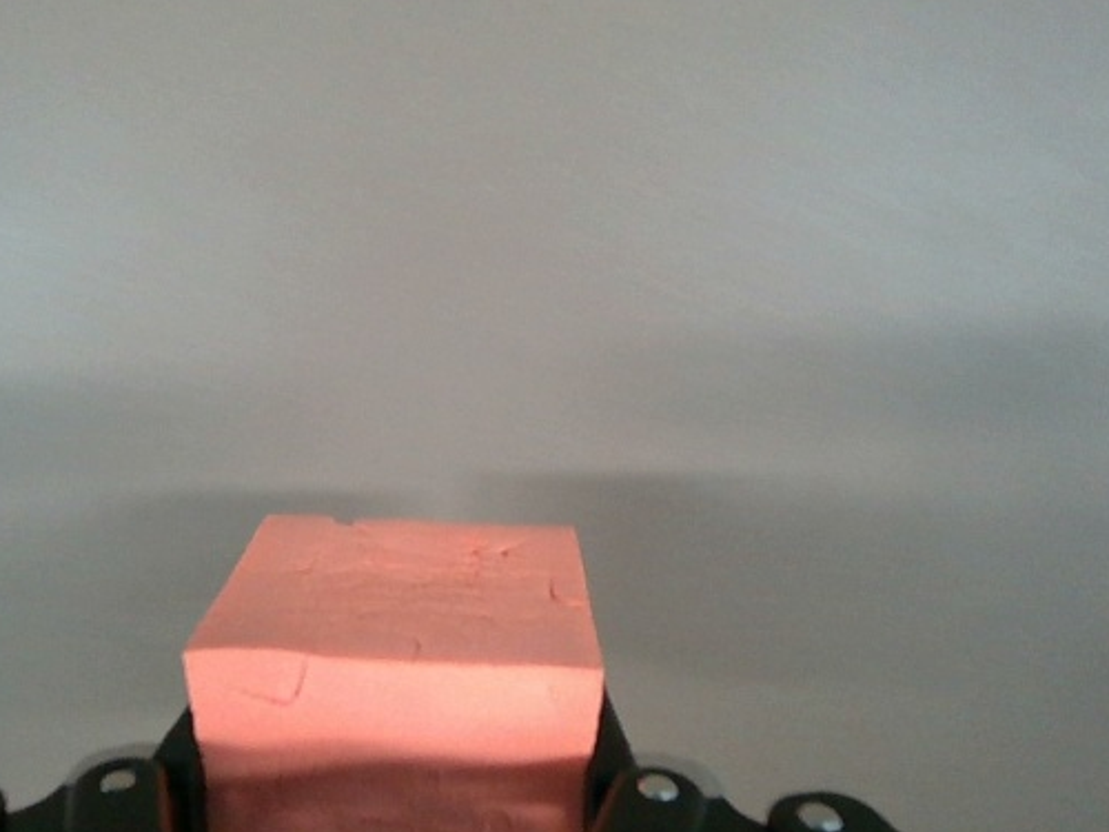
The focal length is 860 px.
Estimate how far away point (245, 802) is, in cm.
13.1
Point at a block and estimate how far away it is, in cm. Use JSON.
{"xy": [393, 673], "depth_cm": 12.7}
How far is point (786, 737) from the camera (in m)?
0.285
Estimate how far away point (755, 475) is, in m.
0.275
